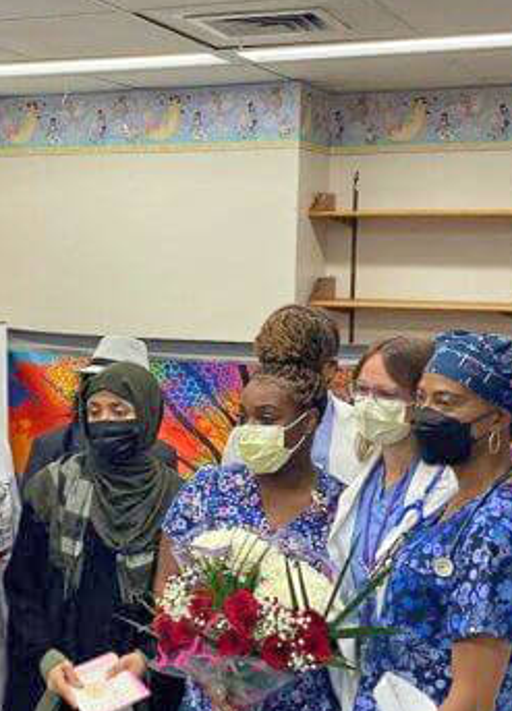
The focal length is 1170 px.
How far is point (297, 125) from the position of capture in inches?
191

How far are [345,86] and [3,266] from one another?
1779mm

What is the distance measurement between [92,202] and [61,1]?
197cm

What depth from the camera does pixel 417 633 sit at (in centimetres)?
177

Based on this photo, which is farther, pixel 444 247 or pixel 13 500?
pixel 444 247

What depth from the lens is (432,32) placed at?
375 cm

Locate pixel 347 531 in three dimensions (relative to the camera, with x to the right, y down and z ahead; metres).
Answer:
(0.16, 0.31, 2.06)

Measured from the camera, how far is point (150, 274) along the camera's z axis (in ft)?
17.0

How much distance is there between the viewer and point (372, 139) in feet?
16.8

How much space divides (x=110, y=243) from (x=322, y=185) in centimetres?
97

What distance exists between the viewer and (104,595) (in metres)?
2.26

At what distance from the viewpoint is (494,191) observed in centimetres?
493

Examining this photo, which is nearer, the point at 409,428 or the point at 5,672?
the point at 409,428

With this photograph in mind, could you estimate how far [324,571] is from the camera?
1973mm

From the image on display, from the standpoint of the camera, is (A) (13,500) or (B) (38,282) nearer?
(A) (13,500)

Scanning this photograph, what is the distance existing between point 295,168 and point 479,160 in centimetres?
77

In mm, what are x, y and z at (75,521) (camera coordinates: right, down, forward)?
(-353, 325, 2268)

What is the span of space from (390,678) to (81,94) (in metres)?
3.95

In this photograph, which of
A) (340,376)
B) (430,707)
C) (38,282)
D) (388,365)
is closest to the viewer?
(430,707)

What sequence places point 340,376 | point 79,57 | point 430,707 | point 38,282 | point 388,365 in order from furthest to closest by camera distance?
point 38,282, point 79,57, point 340,376, point 388,365, point 430,707

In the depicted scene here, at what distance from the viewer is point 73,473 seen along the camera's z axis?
2.32 m

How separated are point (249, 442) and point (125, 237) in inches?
127

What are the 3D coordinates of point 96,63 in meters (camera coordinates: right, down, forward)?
(-0.60, -1.08, 4.43)
